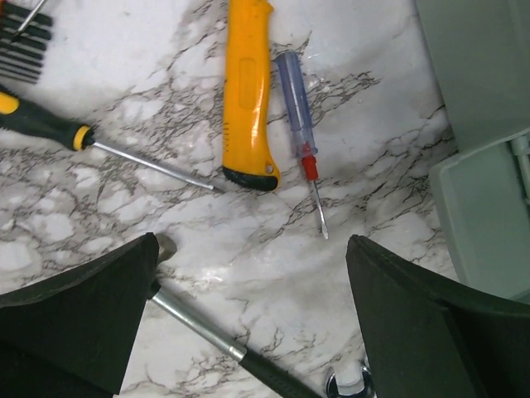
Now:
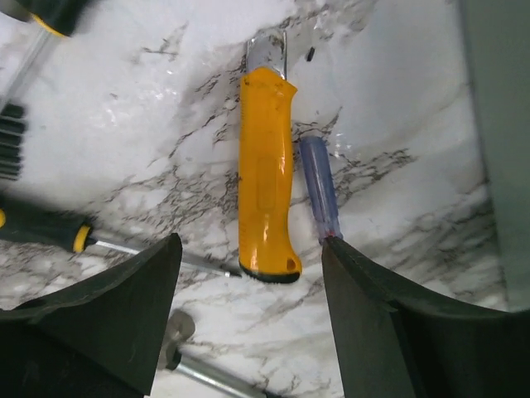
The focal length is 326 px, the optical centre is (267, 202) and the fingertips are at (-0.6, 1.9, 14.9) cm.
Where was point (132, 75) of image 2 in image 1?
out of view
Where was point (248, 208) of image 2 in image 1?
[231, 106]
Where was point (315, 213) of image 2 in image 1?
[292, 123]
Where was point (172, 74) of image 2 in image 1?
out of view
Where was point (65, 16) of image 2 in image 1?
out of view
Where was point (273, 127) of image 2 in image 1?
[253, 32]
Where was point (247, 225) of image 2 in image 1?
[230, 123]
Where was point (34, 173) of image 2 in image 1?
[51, 79]
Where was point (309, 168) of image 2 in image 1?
[285, 80]
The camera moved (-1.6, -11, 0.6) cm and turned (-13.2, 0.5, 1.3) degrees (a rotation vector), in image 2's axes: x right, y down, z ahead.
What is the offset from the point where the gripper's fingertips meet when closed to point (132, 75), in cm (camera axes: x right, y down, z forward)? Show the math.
Same point in image 1: out of view, so can't triangulate
Depth ≈ 16.6 cm
Right of the camera = (x − centre x) × depth / focal length = (132 − 267) × 16.6 / 326 = -6.9 cm
Down from the camera = (y − centre y) × depth / focal length = (75 − 202) × 16.6 / 326 = -6.5 cm
From the fingertips = (right, down, depth) − fingertips = (-6.9, -6.5, 16.6) − (-0.6, 1.9, 14.9) = (-6.3, -8.4, 1.7) cm
Between the fingers? no
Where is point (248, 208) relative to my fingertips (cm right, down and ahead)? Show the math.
Same point in image 1: (231, 106)
Lens distortion: small
Without the rotation = (231, 106) rotated by (13.2, -0.5, -1.3) degrees = (221, 18)
Shift in y = 18 − 208 = -190 px
Pixels from centre = 18 − 202 = -184 px
Depth = (focal length × move down − pixels from centre × move ahead) / shift = (326 × (-11) − (-184) × 0.6) / (-190) = (-3586 − (-110.4)) / (-190) = -3475.6 / (-190) = 18.3 cm
Right of the camera = (x − centre x) × depth / focal length = (248 − 267) × 18.3 / 326 = -1.1 cm
Down from the camera = (y − centre y) × depth / focal length = (208 − 202) × 18.3 / 326 = 0.3 cm
From the fingertips = (right, down, depth) − fingertips = (-1.1, 0.3, 18.3) − (-0.6, 1.9, 14.9) = (-0.5, -1.6, 3.4) cm
Between the fingers? no
